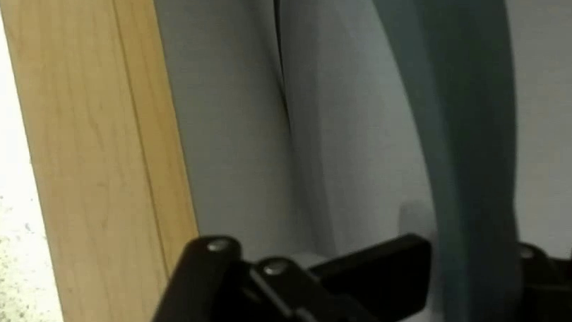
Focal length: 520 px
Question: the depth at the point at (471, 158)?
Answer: 101 mm

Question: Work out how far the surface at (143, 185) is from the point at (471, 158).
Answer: 141 mm

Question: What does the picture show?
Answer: A close, tilted view of a light wooden edge beside plain grey surfaces, with a dark green-grey curved strip and black gripper parts in front.

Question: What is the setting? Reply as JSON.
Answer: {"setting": "close up against plain grey surfaces beside a light wooden edge"}

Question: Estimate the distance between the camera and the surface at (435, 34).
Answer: 98 mm

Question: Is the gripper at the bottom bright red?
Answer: No, it's black.

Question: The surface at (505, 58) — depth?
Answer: 99 mm

